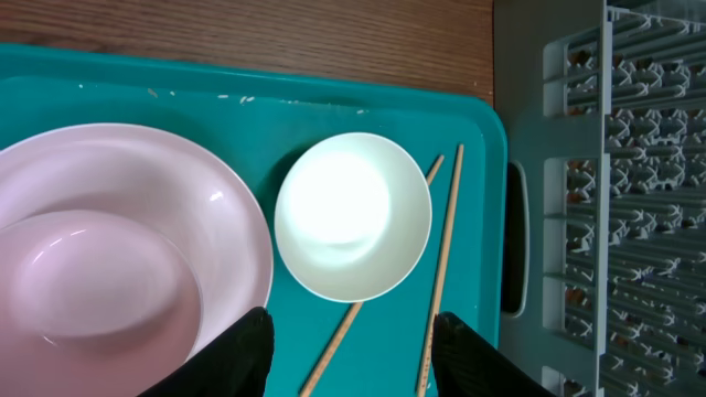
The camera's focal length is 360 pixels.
Input: What vertical correction in the tool frame aligns the tool tip with the teal tray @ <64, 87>?
(A) down by 3.7 cm (B) up by 3.7 cm
Output: (B) up by 3.7 cm
Input: Does the teal tray appear on the right-hand side relative to the gripper?
(A) No (B) Yes
Output: (A) No
Input: What's the spacing between the jaw tips and the white bowl @ <354, 200>?
(A) 20.4 cm (B) 37.4 cm (C) 68.3 cm (D) 124.8 cm
Output: (A) 20.4 cm
